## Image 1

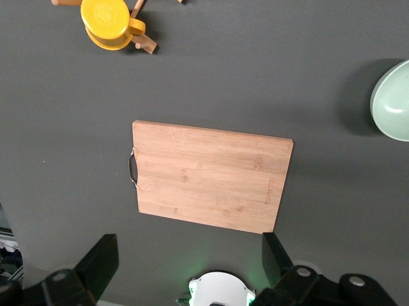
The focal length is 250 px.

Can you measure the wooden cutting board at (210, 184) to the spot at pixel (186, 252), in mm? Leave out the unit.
237
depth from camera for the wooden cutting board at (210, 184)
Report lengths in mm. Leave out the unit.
547
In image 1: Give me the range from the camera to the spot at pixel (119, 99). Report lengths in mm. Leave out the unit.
518
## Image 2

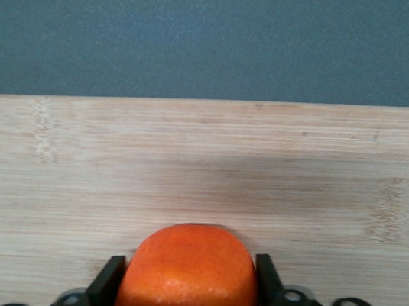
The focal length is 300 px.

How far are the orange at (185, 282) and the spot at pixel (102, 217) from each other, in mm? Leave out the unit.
69
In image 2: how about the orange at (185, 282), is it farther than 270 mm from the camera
no
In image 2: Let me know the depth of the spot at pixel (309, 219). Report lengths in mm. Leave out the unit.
155
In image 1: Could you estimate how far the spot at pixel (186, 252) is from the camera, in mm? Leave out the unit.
662
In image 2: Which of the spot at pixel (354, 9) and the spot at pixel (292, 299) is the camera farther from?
spot at pixel (354, 9)
